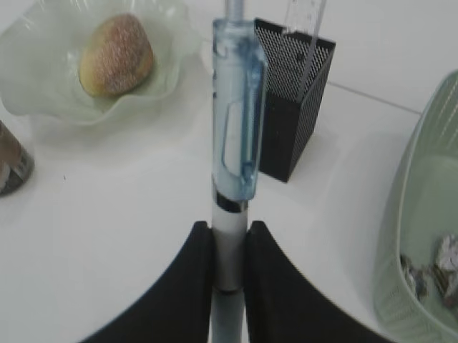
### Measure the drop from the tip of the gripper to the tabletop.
The fingertips are 18.0cm off the tabletop.

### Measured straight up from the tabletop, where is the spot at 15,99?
Relative to the tabletop, the height of the spot at 15,99 is 4.4cm.

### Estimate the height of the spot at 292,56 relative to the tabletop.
Measured up from the tabletop, the spot at 292,56 is at 9.0cm.

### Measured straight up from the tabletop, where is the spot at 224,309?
Measured up from the tabletop, the spot at 224,309 is at 17.1cm.

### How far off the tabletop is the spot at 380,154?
Relative to the tabletop, the height of the spot at 380,154 is 0.0cm.

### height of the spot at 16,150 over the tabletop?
Relative to the tabletop, the height of the spot at 16,150 is 3.4cm.

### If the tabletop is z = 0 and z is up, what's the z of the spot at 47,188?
Measured up from the tabletop, the spot at 47,188 is at 0.0cm.

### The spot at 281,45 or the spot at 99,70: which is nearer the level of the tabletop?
Of the spot at 281,45 and the spot at 99,70, the spot at 99,70 is lower.

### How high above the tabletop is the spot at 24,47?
The spot at 24,47 is 4.1cm above the tabletop.

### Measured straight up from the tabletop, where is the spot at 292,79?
Measured up from the tabletop, the spot at 292,79 is at 7.0cm.

